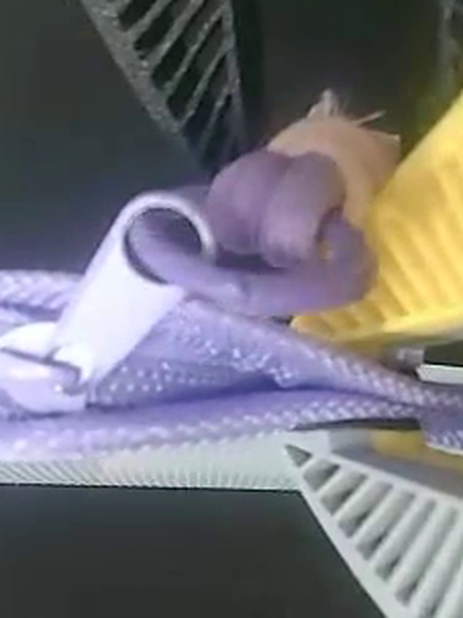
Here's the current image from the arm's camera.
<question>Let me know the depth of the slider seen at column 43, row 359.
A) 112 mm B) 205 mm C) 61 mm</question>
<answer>A) 112 mm</answer>
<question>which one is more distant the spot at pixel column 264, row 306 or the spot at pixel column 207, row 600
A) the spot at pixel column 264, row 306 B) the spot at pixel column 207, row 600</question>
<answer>B) the spot at pixel column 207, row 600</answer>
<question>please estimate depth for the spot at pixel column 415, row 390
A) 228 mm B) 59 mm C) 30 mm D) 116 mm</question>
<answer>D) 116 mm</answer>
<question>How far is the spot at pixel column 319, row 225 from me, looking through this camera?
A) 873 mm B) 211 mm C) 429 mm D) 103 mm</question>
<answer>D) 103 mm</answer>
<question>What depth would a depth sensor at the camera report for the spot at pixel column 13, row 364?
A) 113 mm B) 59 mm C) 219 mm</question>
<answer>A) 113 mm</answer>
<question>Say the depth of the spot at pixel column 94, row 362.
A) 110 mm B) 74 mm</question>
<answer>A) 110 mm</answer>
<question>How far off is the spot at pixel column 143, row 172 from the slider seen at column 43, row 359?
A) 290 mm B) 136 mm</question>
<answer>A) 290 mm</answer>
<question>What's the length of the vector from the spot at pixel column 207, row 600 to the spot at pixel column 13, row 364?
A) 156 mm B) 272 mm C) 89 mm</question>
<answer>B) 272 mm</answer>
